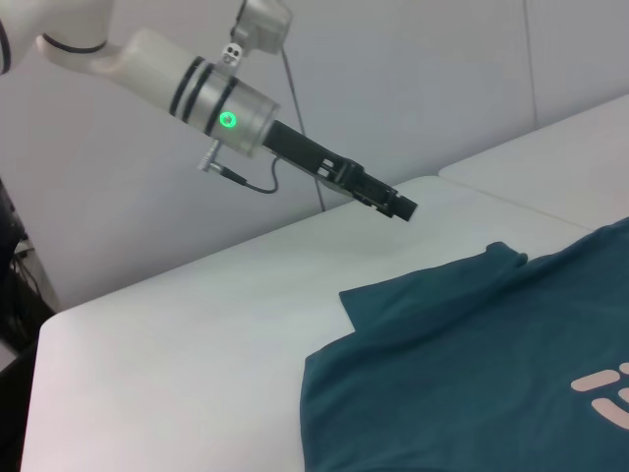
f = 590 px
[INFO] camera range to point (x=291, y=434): 46 centimetres
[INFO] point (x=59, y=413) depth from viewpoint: 56 centimetres
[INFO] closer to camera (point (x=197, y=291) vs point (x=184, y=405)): Point (x=184, y=405)
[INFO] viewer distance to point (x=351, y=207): 87 centimetres
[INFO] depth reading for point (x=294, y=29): 80 centimetres
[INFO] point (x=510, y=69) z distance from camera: 93 centimetres
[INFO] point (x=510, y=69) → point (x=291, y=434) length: 70 centimetres
